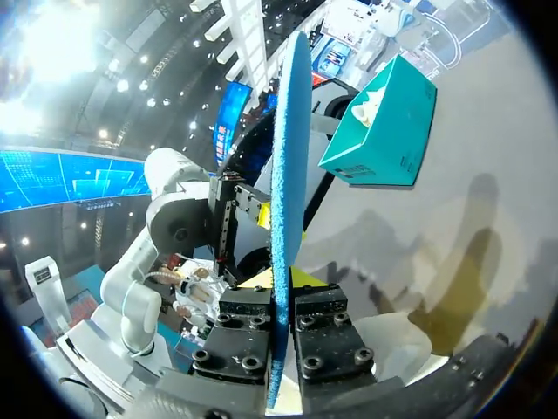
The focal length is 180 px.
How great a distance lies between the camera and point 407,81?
27.8cm

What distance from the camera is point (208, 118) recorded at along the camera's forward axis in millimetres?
6241

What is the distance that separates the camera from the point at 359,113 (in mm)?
545

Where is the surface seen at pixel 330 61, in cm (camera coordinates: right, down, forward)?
(185.7, -539.6, 549.0)

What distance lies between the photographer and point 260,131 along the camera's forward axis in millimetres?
2545

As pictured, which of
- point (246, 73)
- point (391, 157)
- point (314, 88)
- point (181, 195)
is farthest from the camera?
point (246, 73)

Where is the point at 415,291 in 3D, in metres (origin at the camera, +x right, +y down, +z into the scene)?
(0.185, 0.127, 0.185)

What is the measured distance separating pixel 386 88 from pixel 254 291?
0.401 meters

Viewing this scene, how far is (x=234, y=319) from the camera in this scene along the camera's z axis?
0.064 meters

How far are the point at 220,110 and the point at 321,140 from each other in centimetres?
537.3

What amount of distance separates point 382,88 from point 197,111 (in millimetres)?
6808

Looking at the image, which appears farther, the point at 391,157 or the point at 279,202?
the point at 391,157

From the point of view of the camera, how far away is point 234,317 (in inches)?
2.57

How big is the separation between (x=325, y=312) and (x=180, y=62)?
6.545 metres

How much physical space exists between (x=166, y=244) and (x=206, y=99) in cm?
707.8

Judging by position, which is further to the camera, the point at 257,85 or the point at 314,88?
the point at 257,85

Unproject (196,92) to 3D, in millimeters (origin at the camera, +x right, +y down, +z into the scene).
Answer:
(-2956, -3738, 5048)

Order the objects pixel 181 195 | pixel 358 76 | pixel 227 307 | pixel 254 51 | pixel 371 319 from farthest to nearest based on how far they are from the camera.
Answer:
1. pixel 254 51
2. pixel 358 76
3. pixel 181 195
4. pixel 371 319
5. pixel 227 307

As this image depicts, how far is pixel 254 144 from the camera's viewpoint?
8.562 feet

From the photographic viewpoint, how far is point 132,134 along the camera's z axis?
3.950 metres

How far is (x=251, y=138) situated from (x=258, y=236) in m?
1.430

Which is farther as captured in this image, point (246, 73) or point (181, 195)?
point (246, 73)

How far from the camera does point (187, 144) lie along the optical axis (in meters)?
6.027
